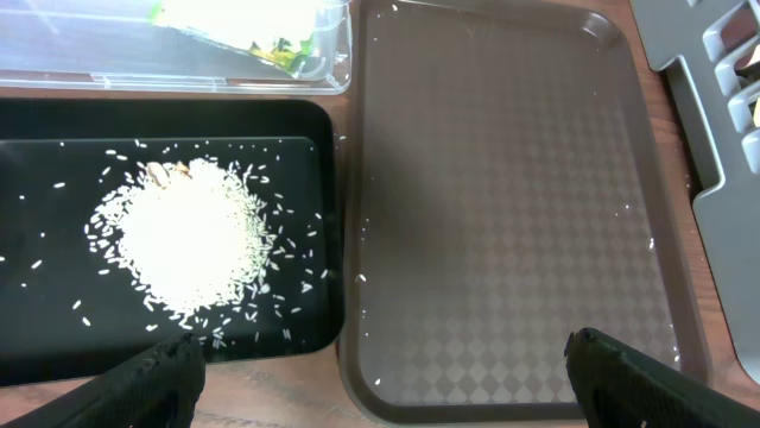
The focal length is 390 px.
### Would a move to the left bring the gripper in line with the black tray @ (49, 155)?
yes

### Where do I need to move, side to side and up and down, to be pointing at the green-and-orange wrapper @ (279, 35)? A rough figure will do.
87 millimetres left, 66 millimetres up

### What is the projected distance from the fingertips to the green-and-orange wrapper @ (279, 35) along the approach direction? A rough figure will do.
283 millimetres

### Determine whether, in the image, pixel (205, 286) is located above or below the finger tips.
above

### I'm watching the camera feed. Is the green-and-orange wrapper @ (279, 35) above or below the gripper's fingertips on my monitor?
above

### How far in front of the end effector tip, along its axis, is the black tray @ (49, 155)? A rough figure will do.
209 millimetres

